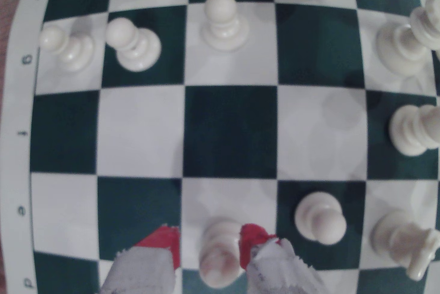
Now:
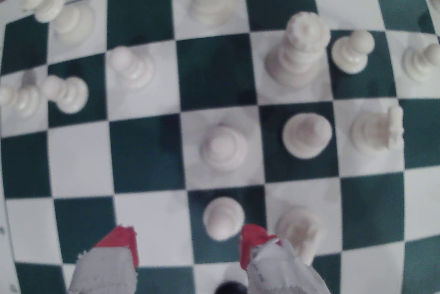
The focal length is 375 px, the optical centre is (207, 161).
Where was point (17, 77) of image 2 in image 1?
[66, 24]
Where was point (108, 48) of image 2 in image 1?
[191, 1]
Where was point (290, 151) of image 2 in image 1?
[397, 146]
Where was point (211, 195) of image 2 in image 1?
[306, 189]
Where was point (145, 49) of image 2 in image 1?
[237, 7]
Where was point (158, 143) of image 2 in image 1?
[247, 119]
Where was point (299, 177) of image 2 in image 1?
[401, 176]
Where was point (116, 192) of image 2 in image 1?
[184, 174]
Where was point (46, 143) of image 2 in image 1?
[97, 106]
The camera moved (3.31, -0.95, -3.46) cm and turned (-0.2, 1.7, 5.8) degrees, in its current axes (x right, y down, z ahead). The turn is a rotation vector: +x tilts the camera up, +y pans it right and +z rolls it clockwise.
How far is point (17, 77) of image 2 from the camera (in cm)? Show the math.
Match in image 1: (66, 24)
Lens distortion: too large to triangulate
Depth by eye ≈ 18.8 cm
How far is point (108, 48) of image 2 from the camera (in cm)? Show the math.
Match in image 1: (191, 1)
Lens distortion: too large to triangulate
Depth by eye ≈ 18.2 cm
